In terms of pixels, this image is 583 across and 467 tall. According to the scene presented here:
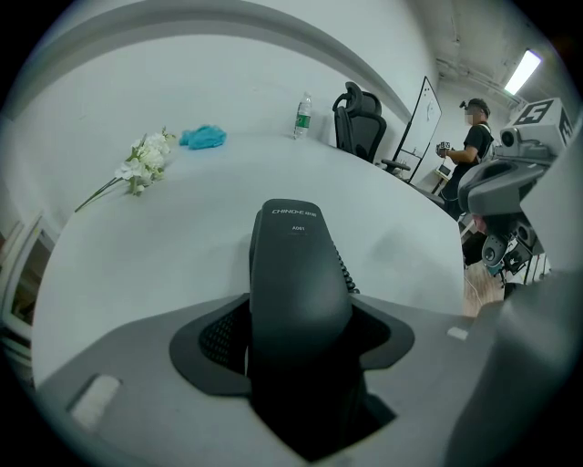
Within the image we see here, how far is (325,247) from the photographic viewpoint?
3.91 inches

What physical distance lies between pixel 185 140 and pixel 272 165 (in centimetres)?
41.6

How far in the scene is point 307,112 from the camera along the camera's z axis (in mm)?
487

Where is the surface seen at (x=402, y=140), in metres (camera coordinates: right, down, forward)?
(1.152, -0.961, 1.072)

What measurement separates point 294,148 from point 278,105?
563 millimetres

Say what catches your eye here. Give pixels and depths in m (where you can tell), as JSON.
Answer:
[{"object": "water bottle", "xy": [304, 113]}, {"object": "black office chair", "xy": [360, 119], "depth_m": 0.737}, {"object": "blue cloth", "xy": [202, 137], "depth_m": 0.367}, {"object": "handset", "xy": [297, 275], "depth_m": 0.086}]

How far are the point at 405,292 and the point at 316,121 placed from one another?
125.1 centimetres

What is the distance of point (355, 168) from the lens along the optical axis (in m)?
0.397

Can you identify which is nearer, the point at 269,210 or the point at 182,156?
the point at 269,210

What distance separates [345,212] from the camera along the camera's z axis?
20.9cm

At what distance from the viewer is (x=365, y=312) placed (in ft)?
0.234

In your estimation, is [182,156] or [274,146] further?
[274,146]

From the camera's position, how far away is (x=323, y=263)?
9.4cm

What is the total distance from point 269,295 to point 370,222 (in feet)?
0.630

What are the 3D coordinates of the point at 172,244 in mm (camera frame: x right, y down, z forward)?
(-133, 15, 123)

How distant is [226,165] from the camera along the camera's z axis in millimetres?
279

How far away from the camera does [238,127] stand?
2.140 ft

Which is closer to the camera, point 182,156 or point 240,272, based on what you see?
point 240,272
